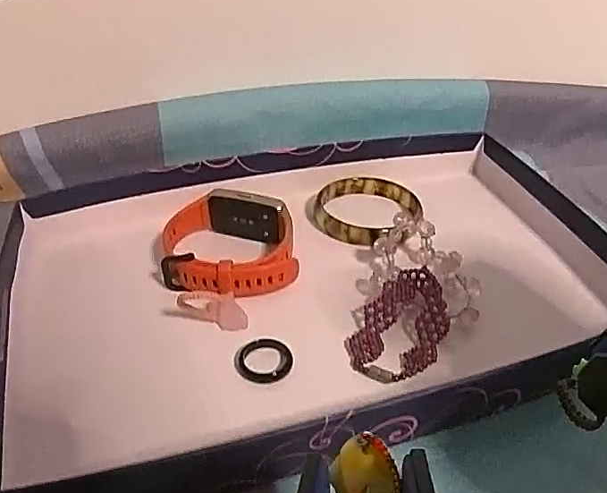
### Please give distance of the surface at x=353, y=305 from the surface at x=294, y=63. [centimetres]
20.4 cm

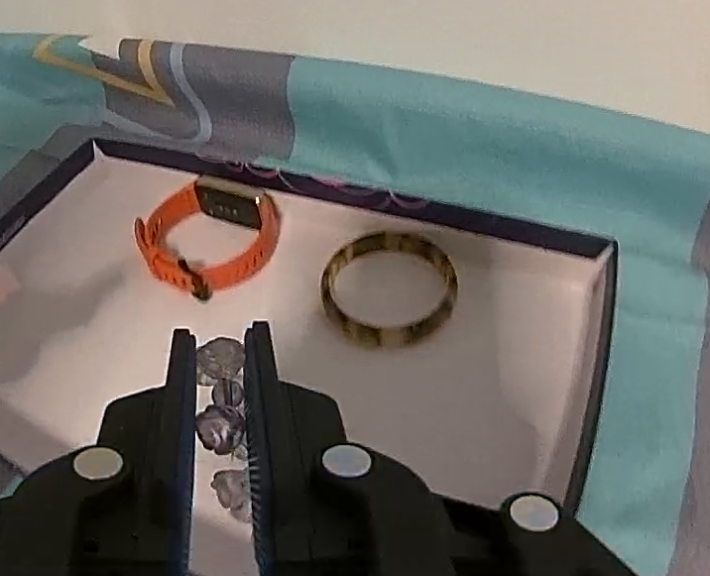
### Please give distance of the surface at x=553, y=536 from the surface at x=618, y=330. [centimetres]
20.5 cm

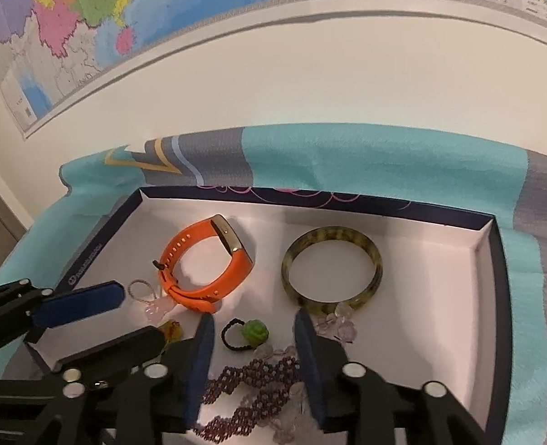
### Please give distance of the surface at x=282, y=119 from the surface at x=432, y=336. [centimetres]
20.8 cm

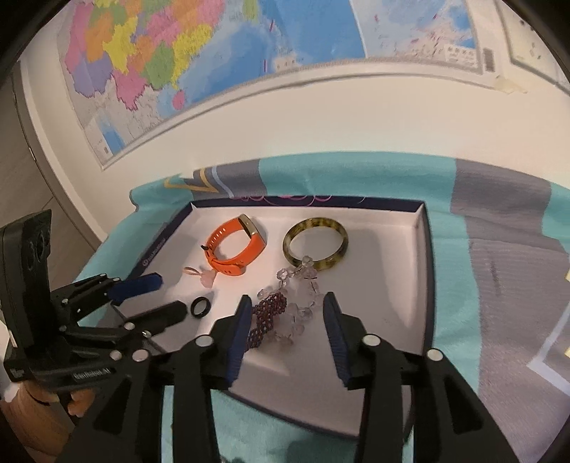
### Please give distance of the surface at x=263, y=67 from the surface at x=115, y=306. [centimetres]
33.7 cm

